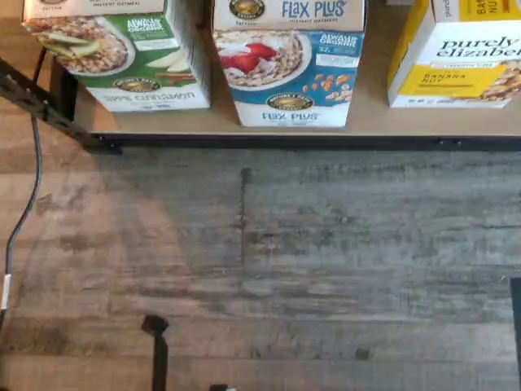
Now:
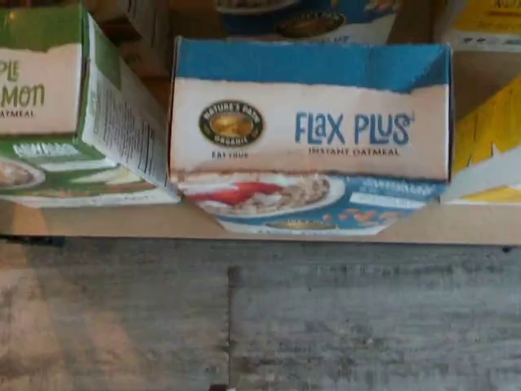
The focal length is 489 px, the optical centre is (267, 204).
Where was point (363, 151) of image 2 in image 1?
[319, 20]
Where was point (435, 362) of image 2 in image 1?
[392, 233]
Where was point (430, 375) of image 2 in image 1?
[388, 242]
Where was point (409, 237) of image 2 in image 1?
[368, 131]
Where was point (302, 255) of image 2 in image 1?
[296, 159]
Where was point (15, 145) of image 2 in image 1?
[128, 20]
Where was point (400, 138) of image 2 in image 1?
[339, 13]
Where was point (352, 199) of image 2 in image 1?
[317, 62]
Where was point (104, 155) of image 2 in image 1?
[173, 35]
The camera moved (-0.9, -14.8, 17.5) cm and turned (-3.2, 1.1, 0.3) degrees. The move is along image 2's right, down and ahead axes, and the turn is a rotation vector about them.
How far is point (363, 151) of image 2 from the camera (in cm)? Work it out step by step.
Same point in image 1: (319, 20)
Lens distortion: small
Corrected for the turn = (319, 20) rotated by (3.2, -1.1, -0.3) degrees = (310, -12)
Disparity in y = -12 - 151 = -163 px
Pixels from centre = -12 - 204 = -216 px
Depth = (focal length * move down - pixels from centre * move ahead) / disparity = (489 * (-14.8) - (-216) * 17.5) / (-163) = (-7237.2 - (-3780)) / (-163) = -3457.2 / (-163) = 21.2 cm
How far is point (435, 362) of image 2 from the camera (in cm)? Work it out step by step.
Same point in image 1: (392, 233)
Lens distortion: small
Corrected for the turn = (392, 233) rotated by (3.2, -1.1, -0.3) degrees = (382, 205)
Disparity in y = 205 - 362 = -157 px
Pixels from centre = 205 - 204 = 1 px
Depth = (focal length * move down - pixels from centre * move ahead) / disparity = (489 * (-14.8) - 1 * 17.5) / (-157) = (-7237.2 - 17.5) / (-157) = -7254.7 / (-157) = 46.2 cm
